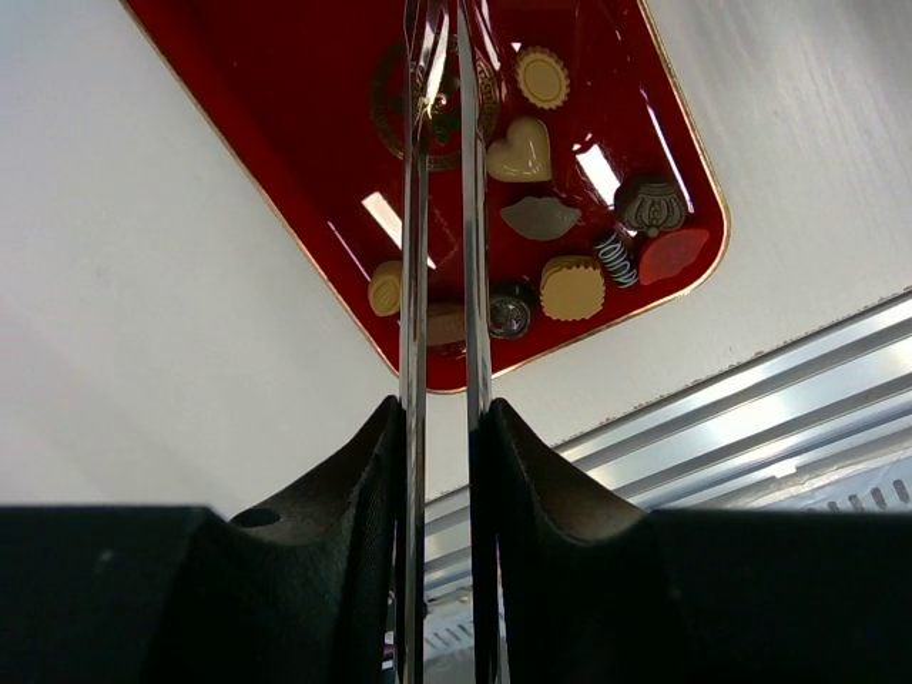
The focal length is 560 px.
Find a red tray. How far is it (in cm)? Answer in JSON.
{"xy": [295, 79], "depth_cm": 23.6}
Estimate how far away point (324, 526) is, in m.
0.067
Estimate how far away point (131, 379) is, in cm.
33.5
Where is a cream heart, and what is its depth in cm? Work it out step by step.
Location: (520, 157)
Edge pixels: (518, 118), (518, 181)
Apparent size = 181 - 118 = 63 px
Actual size ~ 2.5 cm
Distance = focal length * actual size / apparent size = 560 * 2.5 / 63 = 22.2 cm
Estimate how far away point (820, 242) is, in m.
0.240
